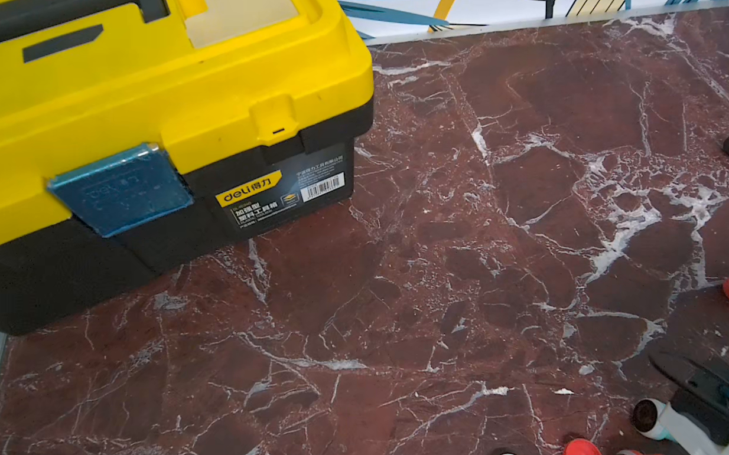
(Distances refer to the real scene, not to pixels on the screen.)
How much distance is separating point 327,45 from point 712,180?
41.6 centimetres

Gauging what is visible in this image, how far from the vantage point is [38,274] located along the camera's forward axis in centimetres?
27.9

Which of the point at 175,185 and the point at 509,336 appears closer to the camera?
the point at 175,185

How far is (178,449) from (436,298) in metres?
0.240

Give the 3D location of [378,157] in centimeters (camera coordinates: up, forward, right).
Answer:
(6.9, 43.1, 1.4)

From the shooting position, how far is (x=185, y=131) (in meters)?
0.243

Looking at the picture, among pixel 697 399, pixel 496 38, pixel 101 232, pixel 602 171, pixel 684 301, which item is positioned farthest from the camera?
pixel 496 38

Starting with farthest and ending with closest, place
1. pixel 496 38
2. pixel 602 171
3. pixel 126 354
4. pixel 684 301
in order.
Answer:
pixel 496 38 > pixel 602 171 > pixel 684 301 > pixel 126 354

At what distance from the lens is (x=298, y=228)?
391 millimetres

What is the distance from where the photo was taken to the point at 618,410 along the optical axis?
31.3cm

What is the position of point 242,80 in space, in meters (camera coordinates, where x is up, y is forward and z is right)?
(0.083, 0.245, -0.074)

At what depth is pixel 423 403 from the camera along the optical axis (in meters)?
0.315

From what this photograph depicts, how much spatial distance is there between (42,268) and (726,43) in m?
0.753

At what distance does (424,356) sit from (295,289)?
0.127 metres

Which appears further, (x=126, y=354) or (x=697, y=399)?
(x=126, y=354)

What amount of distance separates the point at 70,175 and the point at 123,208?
36 mm

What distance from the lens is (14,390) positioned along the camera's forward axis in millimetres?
319

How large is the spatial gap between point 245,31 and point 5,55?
14.7 cm

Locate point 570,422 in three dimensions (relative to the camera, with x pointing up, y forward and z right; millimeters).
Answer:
(-145, 309, 162)

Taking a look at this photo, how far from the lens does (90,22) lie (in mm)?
258

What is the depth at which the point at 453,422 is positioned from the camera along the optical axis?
1.013ft

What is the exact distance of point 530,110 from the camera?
1.514 feet

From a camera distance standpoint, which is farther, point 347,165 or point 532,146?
point 532,146
